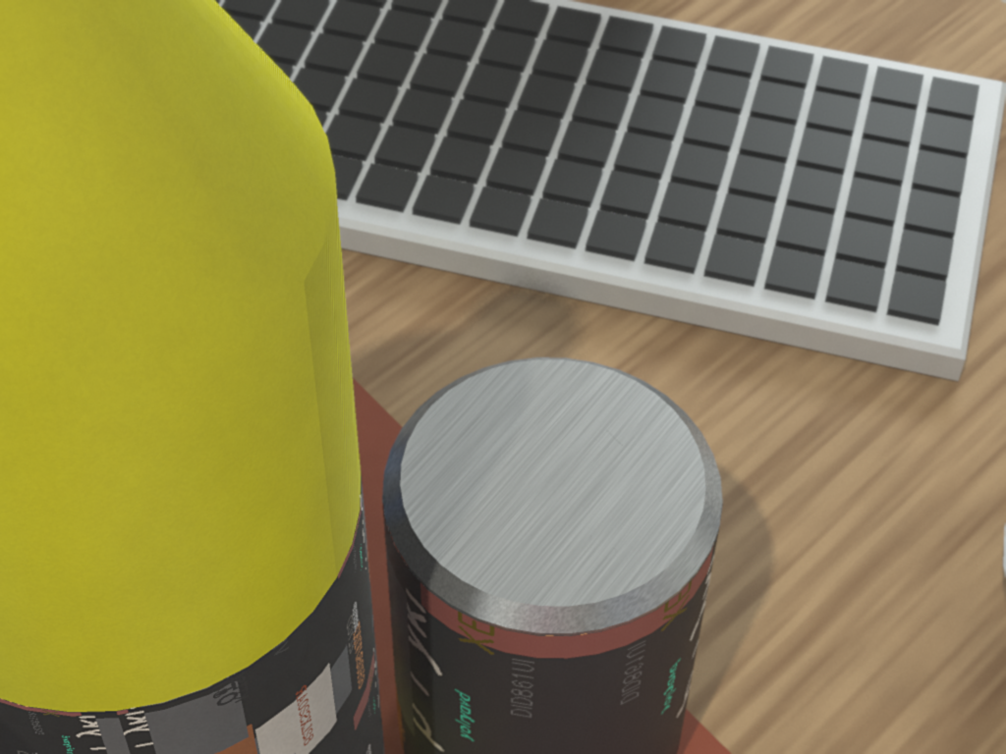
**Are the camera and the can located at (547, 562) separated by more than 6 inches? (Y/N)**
Y

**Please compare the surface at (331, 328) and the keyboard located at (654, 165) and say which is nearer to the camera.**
The surface at (331, 328)

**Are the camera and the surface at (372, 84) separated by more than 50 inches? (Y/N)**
N

